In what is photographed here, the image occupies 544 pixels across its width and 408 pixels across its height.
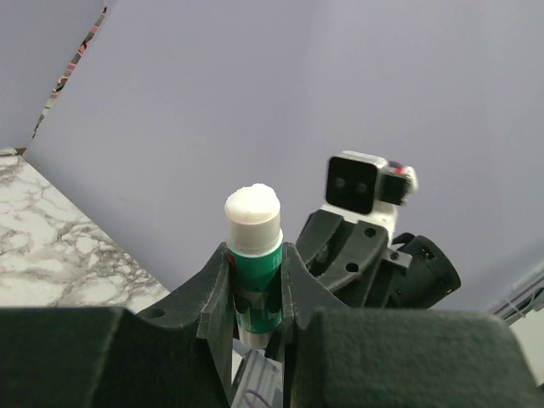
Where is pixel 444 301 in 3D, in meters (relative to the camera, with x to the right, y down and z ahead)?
(0.373, 0.204, 0.725)

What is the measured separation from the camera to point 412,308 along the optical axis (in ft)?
0.92

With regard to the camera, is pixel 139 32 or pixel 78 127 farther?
pixel 78 127

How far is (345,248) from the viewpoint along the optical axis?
212 mm

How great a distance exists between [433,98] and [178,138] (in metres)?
0.53

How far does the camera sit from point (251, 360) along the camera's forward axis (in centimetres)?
80.5

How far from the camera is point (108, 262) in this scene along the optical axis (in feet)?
2.37

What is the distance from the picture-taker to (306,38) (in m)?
0.64

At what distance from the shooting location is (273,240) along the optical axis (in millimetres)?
110

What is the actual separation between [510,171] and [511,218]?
0.312 ft

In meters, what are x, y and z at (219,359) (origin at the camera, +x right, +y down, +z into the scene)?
(-0.013, 0.037, 0.081)

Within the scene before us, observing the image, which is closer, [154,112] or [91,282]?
[91,282]

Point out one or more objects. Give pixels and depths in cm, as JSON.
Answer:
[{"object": "glue stick", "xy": [253, 217], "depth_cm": 10.2}]

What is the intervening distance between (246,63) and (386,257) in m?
0.57

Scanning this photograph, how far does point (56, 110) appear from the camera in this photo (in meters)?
0.78

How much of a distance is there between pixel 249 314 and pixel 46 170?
0.88 meters

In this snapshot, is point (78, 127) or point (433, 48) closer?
point (433, 48)

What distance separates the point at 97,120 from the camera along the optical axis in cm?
76.9
